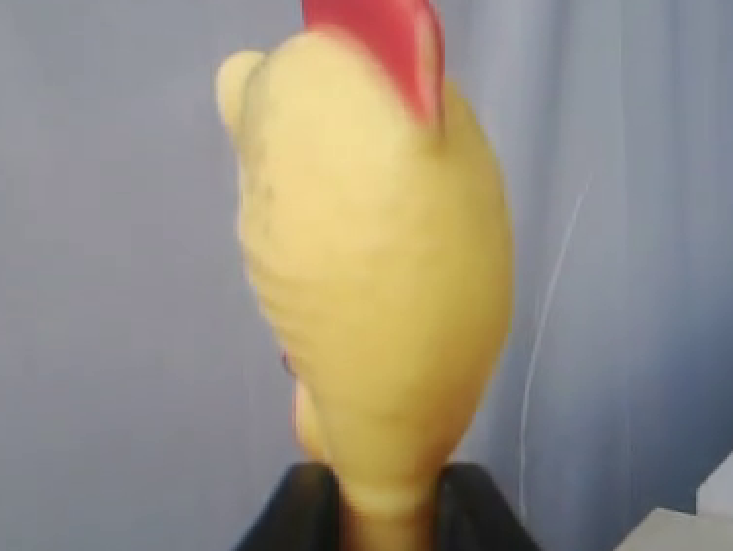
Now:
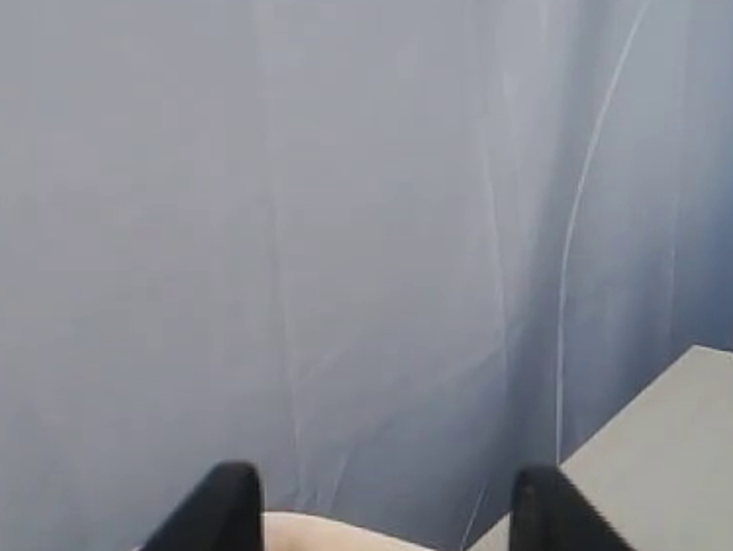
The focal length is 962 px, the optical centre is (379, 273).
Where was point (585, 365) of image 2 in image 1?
[549, 530]
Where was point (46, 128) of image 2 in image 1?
[27, 319]
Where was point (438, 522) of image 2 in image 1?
out of view
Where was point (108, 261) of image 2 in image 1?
[82, 445]
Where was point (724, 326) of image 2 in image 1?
[683, 485]
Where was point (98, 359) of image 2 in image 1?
[68, 544]
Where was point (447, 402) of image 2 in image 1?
out of view
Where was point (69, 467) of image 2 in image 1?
out of view
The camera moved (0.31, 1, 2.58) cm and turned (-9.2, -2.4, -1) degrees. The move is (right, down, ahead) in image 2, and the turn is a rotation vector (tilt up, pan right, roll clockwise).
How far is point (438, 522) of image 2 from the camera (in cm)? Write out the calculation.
In image 1: out of view, so can't triangulate
Depth ≈ 72.9 cm
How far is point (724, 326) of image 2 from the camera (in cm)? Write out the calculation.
In image 1: (683, 485)
Lens distortion: small
Without the rotation = (683, 485) rotated by (9.2, 2.4, 1) degrees = (718, 335)
Shift in y = 335 - 326 = 9 px, too small to triangulate
Depth ≈ 108.2 cm
